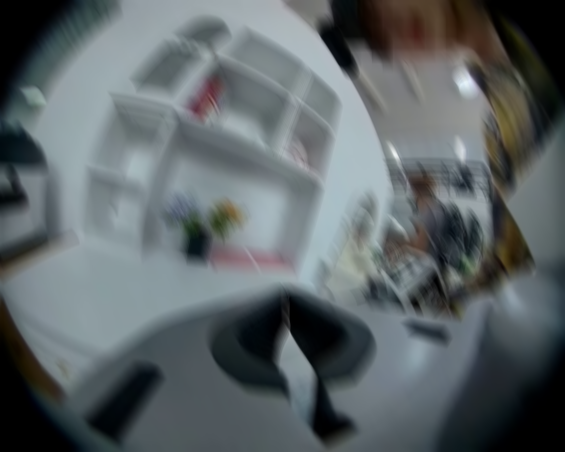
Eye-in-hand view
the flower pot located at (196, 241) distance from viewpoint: 18 inches
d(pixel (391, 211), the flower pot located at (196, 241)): 222 inches
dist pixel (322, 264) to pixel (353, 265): 12 inches
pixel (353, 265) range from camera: 45 inches
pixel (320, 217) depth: 41 inches
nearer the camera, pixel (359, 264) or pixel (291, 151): pixel (291, 151)
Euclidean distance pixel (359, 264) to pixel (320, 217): 28 inches
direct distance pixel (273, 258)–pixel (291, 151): 25 inches
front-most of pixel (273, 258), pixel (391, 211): pixel (273, 258)
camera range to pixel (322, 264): 46 inches
